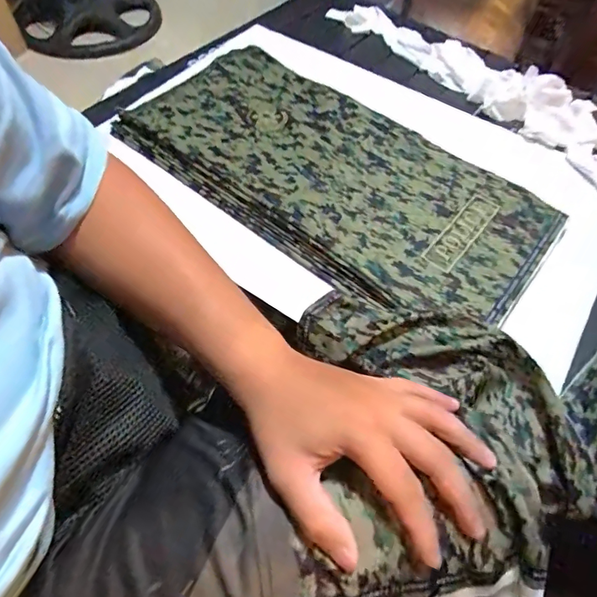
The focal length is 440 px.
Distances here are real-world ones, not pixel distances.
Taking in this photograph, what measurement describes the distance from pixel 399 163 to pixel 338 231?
144 mm

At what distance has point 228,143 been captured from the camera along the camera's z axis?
579mm

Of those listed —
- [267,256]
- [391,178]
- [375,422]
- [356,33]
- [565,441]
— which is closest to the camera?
[375,422]

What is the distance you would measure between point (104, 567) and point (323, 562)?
123mm

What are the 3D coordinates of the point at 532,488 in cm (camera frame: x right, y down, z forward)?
(15.3, 12.4, 28.8)

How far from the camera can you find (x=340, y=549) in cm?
24.3

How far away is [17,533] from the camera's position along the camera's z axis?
0.23m

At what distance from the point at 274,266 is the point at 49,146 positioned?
0.25 meters

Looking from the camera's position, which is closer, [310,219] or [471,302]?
[471,302]

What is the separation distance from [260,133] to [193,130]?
88 mm

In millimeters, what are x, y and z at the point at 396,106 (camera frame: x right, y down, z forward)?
(157, -307, 703)

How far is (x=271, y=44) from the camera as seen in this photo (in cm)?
78.2

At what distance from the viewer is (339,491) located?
0.27 metres

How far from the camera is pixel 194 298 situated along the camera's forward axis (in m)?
0.32

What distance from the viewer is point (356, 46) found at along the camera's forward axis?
0.83 metres

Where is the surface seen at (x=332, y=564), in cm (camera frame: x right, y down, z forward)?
(1.9, 15.0, 24.8)

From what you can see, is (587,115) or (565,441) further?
(587,115)

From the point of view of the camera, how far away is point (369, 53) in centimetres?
80.0

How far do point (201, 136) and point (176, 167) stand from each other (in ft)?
0.20

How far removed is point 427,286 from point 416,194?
0.13m

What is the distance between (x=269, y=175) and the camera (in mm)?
548

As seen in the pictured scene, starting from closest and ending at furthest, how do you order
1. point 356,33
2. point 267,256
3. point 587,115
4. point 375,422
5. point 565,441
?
point 375,422
point 565,441
point 267,256
point 587,115
point 356,33

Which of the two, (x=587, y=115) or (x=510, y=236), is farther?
(x=587, y=115)
